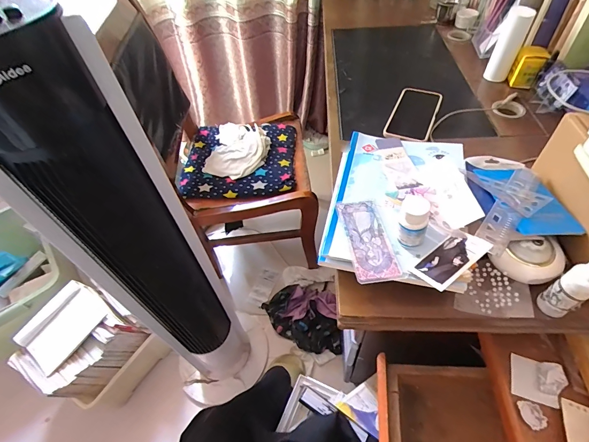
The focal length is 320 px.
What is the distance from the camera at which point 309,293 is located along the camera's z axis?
4.002 ft

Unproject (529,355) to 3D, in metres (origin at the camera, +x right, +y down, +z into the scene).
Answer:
(0.364, 0.208, 0.504)

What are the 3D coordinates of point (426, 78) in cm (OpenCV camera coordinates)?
(30.1, -32.5, 74.0)

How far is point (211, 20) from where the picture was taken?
4.854ft

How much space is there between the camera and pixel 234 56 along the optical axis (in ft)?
5.201

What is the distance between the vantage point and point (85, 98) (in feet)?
1.234

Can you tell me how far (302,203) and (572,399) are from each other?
2.477ft

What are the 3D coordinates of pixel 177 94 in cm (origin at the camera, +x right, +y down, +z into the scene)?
(-39.1, -42.2, 108.4)

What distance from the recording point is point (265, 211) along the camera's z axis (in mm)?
1073

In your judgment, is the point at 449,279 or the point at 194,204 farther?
the point at 194,204

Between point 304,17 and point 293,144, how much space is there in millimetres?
641

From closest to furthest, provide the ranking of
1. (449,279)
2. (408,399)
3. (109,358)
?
1. (449,279)
2. (408,399)
3. (109,358)

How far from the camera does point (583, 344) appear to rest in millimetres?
474

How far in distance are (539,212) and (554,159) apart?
0.359 ft

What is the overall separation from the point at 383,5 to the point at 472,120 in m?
0.852

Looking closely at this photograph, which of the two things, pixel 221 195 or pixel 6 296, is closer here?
pixel 221 195

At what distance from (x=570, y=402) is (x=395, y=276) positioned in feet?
1.099

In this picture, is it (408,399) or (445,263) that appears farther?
(408,399)

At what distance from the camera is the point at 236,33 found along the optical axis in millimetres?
1498

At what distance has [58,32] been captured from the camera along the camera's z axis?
32.7cm

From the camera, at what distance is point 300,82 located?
1647 mm

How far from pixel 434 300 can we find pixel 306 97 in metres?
1.388

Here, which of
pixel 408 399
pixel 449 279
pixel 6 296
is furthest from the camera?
pixel 6 296
